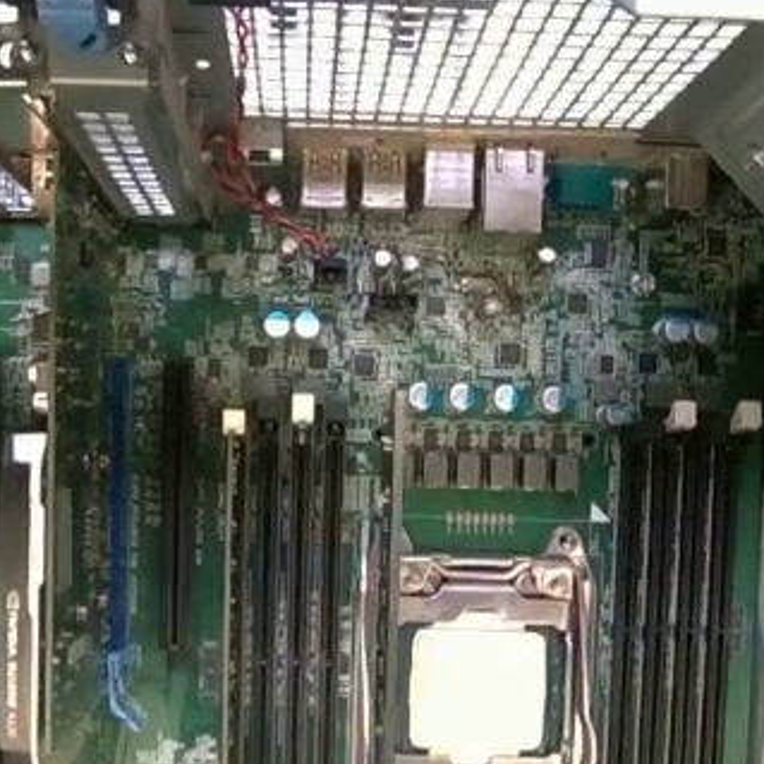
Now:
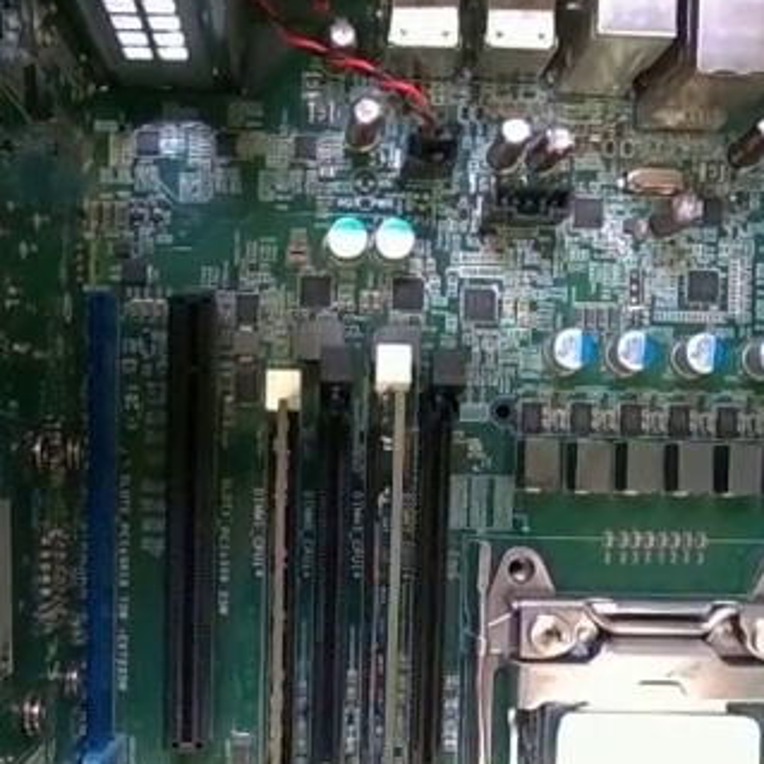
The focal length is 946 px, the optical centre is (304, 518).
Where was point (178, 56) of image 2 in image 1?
[168, 212]
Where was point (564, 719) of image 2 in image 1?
[417, 633]
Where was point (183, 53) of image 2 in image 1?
[171, 210]
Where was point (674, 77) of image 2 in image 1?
[478, 228]
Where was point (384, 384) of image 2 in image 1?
[296, 420]
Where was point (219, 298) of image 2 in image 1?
[196, 361]
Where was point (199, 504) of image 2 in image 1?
[183, 493]
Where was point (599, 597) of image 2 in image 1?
[442, 555]
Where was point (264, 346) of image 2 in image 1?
[225, 391]
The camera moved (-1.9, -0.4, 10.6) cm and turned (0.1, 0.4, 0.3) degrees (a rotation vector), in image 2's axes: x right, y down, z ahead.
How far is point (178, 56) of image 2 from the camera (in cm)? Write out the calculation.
Match in image 1: (168, 212)
Lens distortion: small
Without the rotation = (168, 212) rotated by (-0.1, -0.4, -0.3) degrees = (160, 214)
Parallax in y = 214 - 56 = 158 px
Pixels from centre = 214 - 518 = -304 px
Depth = (focal length · move down - pixels from centre · move ahead) / parallax = (946 · (-0.4) - (-304) · 10.6) / 158 = (-378.4 - (-3222.4)) / 158 = 2844 / 158 = 18.0 cm
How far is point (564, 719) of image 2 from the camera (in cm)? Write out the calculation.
Match in image 1: (417, 633)
Lens distortion: small
Without the rotation = (417, 633) rotated by (-0.1, -0.4, -0.3) degrees = (411, 634)
Parallax in x = 411 - 564 = -153 px
Pixels from centre = 411 - 304 = 107 px
Depth = (focal length · move right - pixels from centre · move ahead) / parallax = (946 · (-1.9) - 107 · 10.6) / (-153) = (-1797.4 - 1134.2) / (-153) = -2931.6 / (-153) = 19.2 cm
